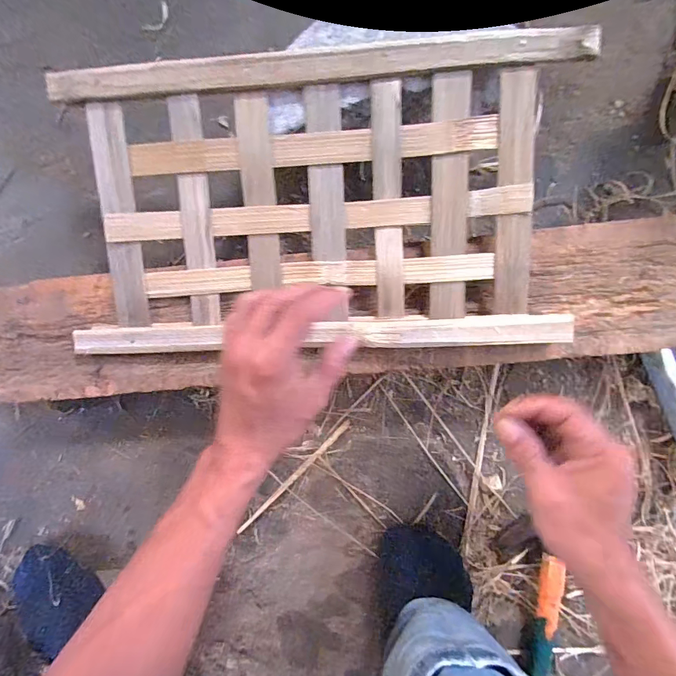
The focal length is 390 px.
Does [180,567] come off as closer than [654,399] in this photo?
Yes

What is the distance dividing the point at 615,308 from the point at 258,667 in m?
0.514

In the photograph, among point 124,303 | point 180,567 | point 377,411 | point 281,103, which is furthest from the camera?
point 377,411

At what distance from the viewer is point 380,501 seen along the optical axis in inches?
15.76

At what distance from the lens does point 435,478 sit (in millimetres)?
395

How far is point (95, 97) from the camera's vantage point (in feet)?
1.017

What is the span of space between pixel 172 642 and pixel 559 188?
18.29 inches

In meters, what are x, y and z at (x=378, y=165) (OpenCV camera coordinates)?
(0.033, -0.138, 0.311)

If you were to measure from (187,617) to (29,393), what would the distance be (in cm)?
25.9

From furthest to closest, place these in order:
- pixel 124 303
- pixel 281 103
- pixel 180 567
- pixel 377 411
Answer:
1. pixel 377 411
2. pixel 124 303
3. pixel 281 103
4. pixel 180 567

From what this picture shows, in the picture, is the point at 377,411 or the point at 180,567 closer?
the point at 180,567

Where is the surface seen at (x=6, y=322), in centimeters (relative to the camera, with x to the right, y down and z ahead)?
(-30.3, -1.4, 35.5)

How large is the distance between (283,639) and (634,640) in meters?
0.341

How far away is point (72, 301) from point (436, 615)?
420 millimetres

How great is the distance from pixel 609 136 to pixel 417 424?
325mm

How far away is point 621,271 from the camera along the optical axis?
0.325 metres

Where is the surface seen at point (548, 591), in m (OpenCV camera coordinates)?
(0.207, 0.250, 0.384)

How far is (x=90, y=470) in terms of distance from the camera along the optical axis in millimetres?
416

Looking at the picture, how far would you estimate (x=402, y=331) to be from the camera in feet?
1.065

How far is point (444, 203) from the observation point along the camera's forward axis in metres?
0.311

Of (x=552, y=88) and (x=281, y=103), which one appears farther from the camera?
(x=552, y=88)

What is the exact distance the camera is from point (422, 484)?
0.398 m

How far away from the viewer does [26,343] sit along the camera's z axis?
357 mm
